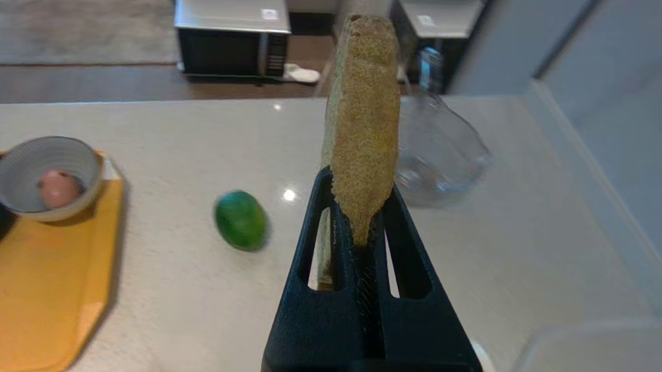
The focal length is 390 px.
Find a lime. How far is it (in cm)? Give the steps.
Position in the image: (239, 215)
Endpoints: (240, 190), (240, 249)
Apparent span = 249 - 190 = 59 px
Physical span ≈ 7.6 cm
Distance from the camera = focal length · physical span / apparent span = 390 · 7.6 / 59 = 50.2 cm
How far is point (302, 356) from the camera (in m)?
0.070
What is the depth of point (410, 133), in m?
0.615
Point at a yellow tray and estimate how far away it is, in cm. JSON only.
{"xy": [18, 307], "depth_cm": 44.0}
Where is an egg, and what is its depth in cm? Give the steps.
Position in the image: (58, 184)
Endpoints: (52, 169), (64, 205)
Apparent span = √((64 - 52)² + (205 - 169)²) = 38 px
Physical span ≈ 5.0 cm
Distance from the camera = focal length · physical span / apparent span = 390 · 5.0 / 38 = 51.3 cm
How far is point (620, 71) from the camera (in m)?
0.593
